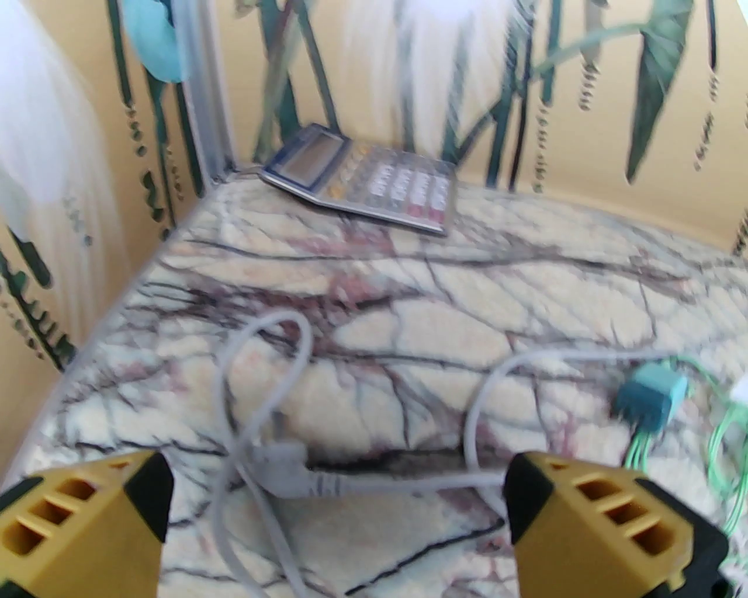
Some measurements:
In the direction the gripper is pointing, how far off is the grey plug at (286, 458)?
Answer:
In the gripper's forward direction, the gap from the tips to the grey plug at (286, 458) measures 5.5 cm.
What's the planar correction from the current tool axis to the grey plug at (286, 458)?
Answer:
The alignment correction needed for the grey plug at (286, 458) in the tool frame is 1.8 cm left and 6.6 cm down.
